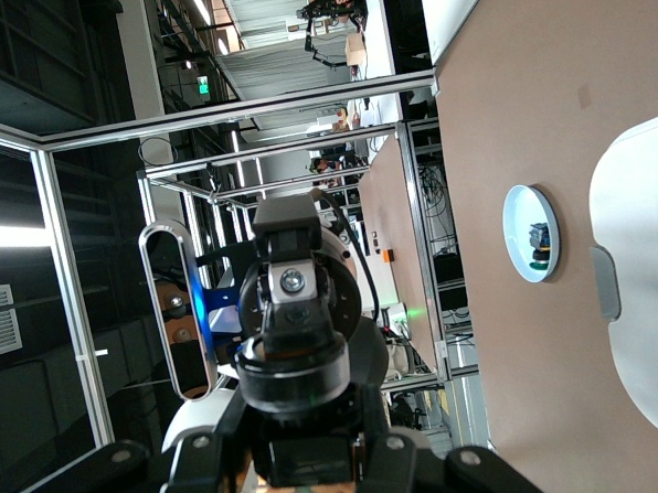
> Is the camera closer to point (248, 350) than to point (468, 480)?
no
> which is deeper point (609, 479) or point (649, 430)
point (609, 479)
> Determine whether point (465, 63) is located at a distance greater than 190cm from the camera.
no
